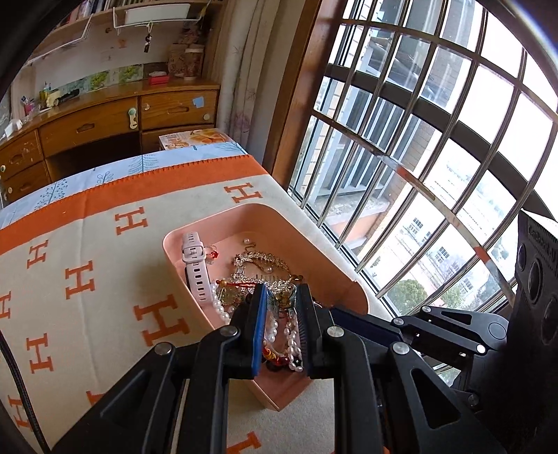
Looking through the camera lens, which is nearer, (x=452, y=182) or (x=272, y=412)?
(x=272, y=412)

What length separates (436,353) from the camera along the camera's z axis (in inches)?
3.52

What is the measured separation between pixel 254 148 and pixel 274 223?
77.1 centimetres

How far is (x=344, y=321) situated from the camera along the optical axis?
0.408 feet

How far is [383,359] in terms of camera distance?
6.5 cm

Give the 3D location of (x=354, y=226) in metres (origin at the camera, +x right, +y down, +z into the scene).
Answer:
(0.262, -0.035, 0.702)

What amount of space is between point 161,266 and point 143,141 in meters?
0.788

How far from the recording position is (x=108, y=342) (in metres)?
0.136

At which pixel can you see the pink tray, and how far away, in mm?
(264, 213), 247 mm

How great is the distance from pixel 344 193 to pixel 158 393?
76.9 centimetres

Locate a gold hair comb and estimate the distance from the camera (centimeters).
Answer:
(261,262), 23.9 centimeters

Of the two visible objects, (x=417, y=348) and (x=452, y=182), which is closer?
(x=417, y=348)

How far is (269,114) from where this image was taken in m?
0.742

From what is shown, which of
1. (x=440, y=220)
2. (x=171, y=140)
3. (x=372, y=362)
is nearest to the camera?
(x=372, y=362)

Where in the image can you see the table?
(87, 244)

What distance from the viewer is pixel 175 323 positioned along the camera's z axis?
17.2cm

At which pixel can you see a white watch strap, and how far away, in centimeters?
(195, 265), 15.8 centimeters

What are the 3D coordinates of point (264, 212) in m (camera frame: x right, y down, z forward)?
(-0.015, -0.028, 0.246)

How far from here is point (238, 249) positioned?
0.809ft

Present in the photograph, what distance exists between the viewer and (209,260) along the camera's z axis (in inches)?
8.86

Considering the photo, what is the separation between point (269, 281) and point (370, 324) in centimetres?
13.0
